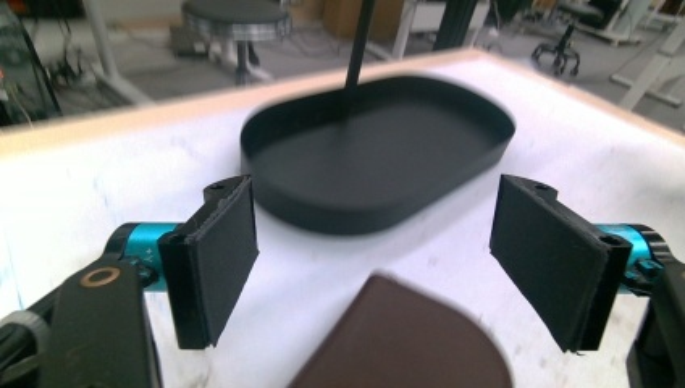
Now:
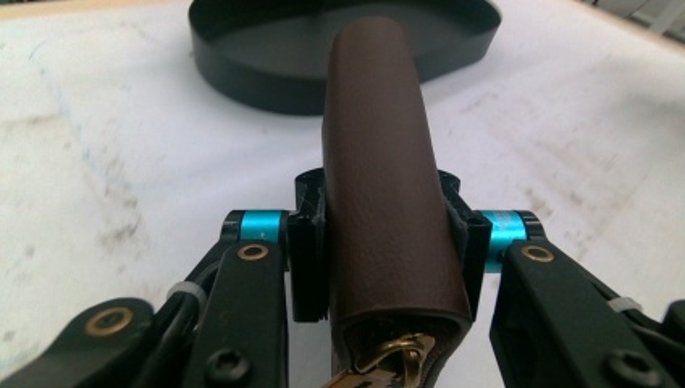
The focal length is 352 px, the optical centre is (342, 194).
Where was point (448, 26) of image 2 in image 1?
[464, 127]
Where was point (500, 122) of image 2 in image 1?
hidden
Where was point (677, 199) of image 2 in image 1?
out of view
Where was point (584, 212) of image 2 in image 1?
[624, 331]
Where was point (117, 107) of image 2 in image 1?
hidden
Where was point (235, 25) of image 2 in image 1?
[273, 138]
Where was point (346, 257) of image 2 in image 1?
out of view
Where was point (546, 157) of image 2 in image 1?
hidden
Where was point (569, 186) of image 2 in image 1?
hidden
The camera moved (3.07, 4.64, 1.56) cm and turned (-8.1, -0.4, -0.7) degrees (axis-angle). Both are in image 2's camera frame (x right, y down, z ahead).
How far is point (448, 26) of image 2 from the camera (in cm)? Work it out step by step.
Same point in image 1: (464, 127)
Lens distortion: small
Without the rotation = (464, 127) rotated by (8.1, 0.4, 0.7) degrees = (473, 75)
Disparity in y = 75 − 26 = 49 px
Pixels from centre = 75 − 194 = -119 px
Depth = (focal length × move down − pixels from centre × move ahead) / disparity = (352 × 4.64 − (-119) × 1.56) / 49 = (1633.28 − (-185.64)) / 49 = 1818.92 / 49 = 37.1 cm
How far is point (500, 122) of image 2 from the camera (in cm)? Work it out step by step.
Same point in image 1: hidden, so can't triangulate
Estimated depth ≈ 26.5 cm
